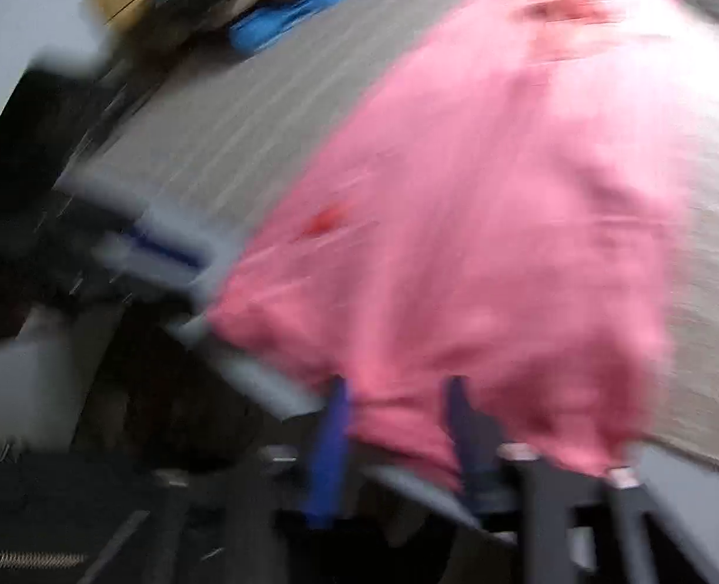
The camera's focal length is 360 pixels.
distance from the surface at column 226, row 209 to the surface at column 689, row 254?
37.4 cm
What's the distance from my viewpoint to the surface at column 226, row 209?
30.3 cm
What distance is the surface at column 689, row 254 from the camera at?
17.1 cm
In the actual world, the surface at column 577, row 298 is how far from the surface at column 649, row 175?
11.8 cm
